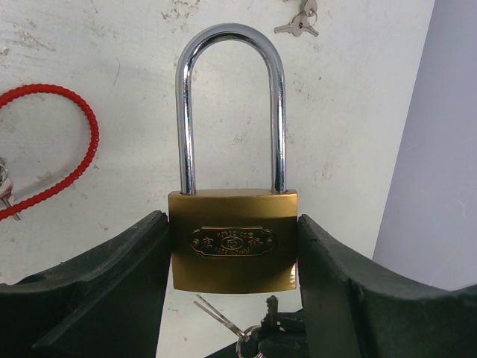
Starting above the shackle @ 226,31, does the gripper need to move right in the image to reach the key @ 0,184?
no
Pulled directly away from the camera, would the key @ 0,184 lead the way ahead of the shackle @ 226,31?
yes
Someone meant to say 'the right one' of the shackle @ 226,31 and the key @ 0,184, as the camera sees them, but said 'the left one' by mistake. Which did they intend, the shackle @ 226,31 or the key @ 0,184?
the shackle
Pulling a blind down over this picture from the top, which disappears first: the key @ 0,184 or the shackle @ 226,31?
the shackle
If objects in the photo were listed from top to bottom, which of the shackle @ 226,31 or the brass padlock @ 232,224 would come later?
the brass padlock
